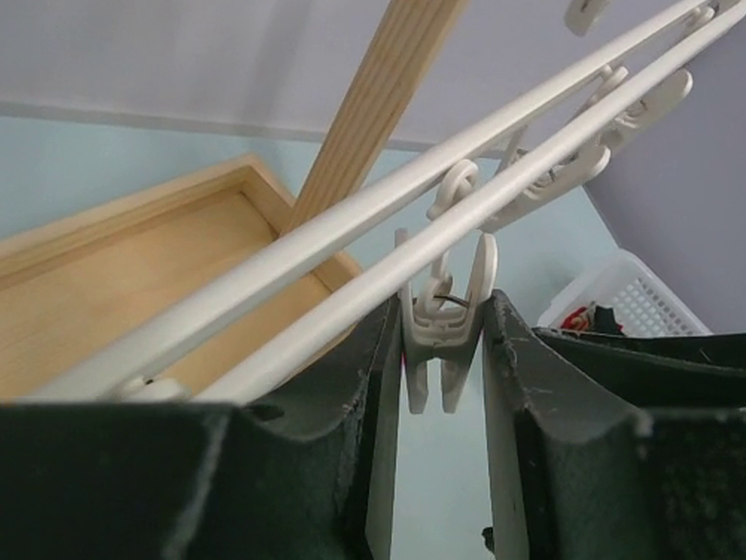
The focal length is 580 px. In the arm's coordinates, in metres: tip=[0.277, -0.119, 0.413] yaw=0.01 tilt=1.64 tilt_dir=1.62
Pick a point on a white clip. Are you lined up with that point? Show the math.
White clip: at (437, 332)
Spot straight below the gripper: (439, 307)
Offset right in the picture ≈ 0.001 m
Offset up in the picture ≈ -0.005 m
Picture right, in the arm's axes = (cos(yaw), sin(yaw)) = (cos(0.01), sin(0.01)) = (1.000, 0.010)
Picture up, in the arm's axes = (-sin(yaw), cos(yaw)) = (-0.010, 1.000)
Move = offset right × picture right + offset up × picture up = 0.001 × (1.000, 0.010) + (-0.005) × (-0.010, 1.000) = (0.001, -0.005) m
Target = tip + move = (0.277, -0.119) + (0.001, -0.005) = (0.278, -0.124) m
Length of the move = √(0.001² + (-0.005)²) = 0.005 m
Lined up (within 0.02 m)? 0.005 < 0.02, so yes
